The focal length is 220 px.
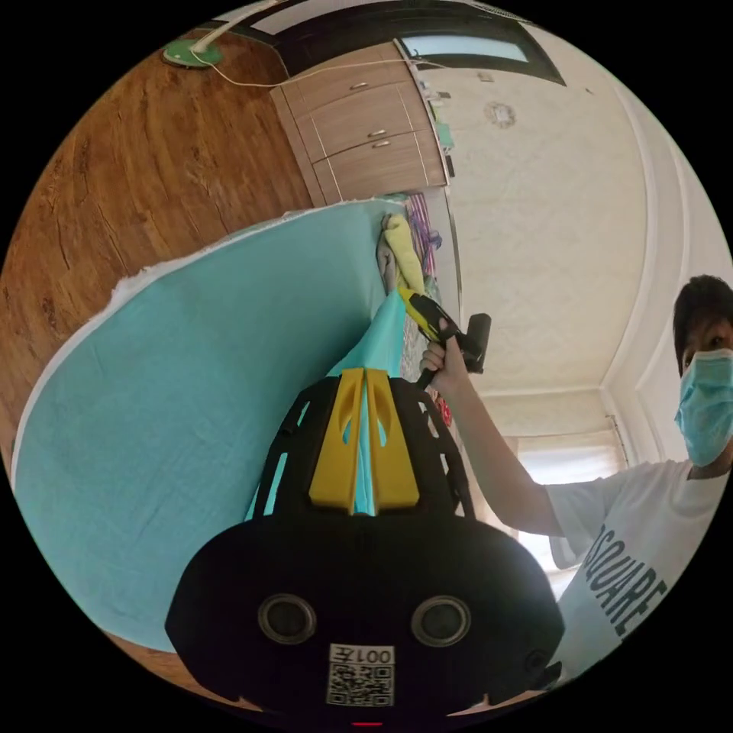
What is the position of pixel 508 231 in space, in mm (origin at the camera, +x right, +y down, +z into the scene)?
(1006, -1036, 1172)

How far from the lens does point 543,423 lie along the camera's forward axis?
200.4cm

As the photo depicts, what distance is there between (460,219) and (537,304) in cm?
94.6

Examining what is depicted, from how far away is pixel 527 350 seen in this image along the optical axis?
1.756 meters

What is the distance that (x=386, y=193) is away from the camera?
1.021 metres

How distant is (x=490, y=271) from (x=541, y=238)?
19.94 inches

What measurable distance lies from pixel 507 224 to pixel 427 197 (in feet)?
1.991

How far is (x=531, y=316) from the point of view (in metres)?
1.524

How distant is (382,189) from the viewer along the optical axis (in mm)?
1008

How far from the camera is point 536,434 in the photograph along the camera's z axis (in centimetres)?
204.0

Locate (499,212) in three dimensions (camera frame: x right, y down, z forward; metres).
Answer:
(0.914, -1.143, 1.105)

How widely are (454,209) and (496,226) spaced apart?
0.330 meters

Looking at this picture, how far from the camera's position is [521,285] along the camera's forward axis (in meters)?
1.391

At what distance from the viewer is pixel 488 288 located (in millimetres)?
1519

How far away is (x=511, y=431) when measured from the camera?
2.135 meters

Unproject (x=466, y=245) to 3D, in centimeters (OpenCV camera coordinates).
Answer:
(72.1, -96.5, 135.6)

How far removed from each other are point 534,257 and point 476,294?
0.577m

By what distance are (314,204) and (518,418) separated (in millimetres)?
2854
